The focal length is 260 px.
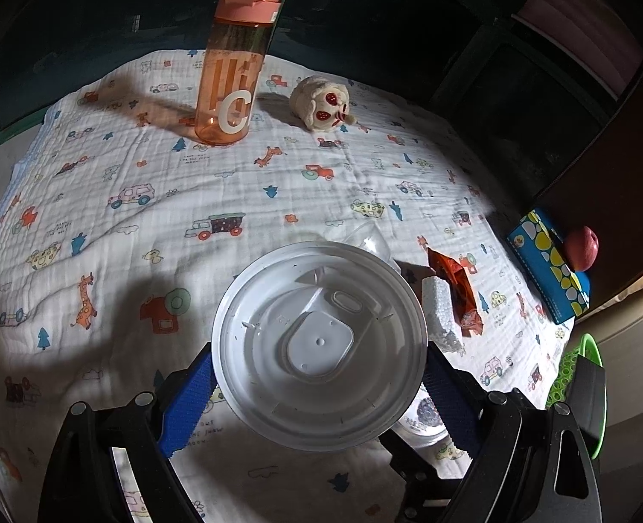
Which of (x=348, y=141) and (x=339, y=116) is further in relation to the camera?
(x=348, y=141)

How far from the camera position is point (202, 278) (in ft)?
0.643

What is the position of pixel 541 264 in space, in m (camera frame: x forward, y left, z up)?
(0.365, -0.413, 0.000)

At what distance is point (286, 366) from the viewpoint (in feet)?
0.349

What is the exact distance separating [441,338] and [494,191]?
0.545m

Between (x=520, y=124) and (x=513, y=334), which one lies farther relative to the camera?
(x=520, y=124)

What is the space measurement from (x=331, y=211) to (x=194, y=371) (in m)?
0.232

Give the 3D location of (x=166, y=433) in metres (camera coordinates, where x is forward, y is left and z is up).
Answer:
(0.057, 0.047, -0.052)

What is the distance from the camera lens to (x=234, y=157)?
0.286m

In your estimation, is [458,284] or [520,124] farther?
[520,124]

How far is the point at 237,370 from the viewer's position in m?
0.099

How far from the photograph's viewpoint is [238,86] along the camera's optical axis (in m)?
0.231

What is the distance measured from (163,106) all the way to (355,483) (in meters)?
0.521

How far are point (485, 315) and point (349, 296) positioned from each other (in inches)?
10.67

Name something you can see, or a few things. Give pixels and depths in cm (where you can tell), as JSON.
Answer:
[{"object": "orange water bottle", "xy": [234, 77]}, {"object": "small plush toy", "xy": [324, 105], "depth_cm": 32.9}, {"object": "red apple", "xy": [584, 248]}, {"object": "green basket", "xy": [560, 385]}, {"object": "cloth", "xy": [127, 222], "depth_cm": 19.4}, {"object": "blue patterned box", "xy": [550, 269]}]

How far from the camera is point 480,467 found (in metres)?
0.040

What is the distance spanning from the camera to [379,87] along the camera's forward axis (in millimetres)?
592

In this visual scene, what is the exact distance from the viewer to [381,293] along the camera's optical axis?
4.61 inches
